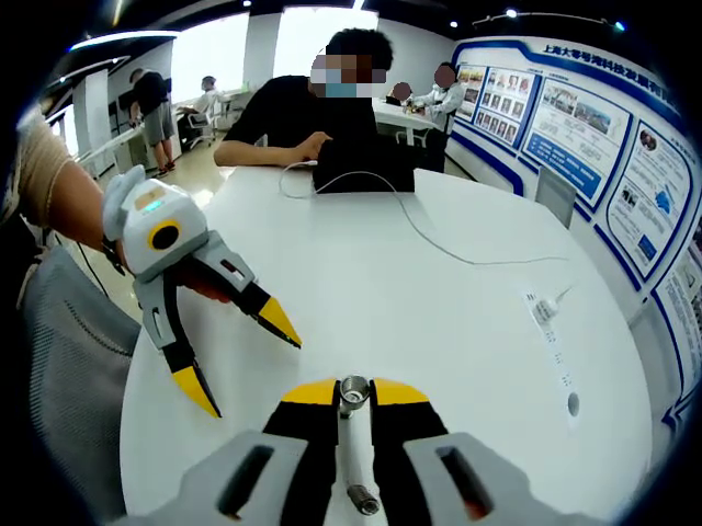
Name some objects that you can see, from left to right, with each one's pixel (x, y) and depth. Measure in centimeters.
gray mesh chair: [202, 122], 251.8 cm
gray mesh chair: [400, 136], 182.4 cm
white power adapter: [544, 310], 27.2 cm

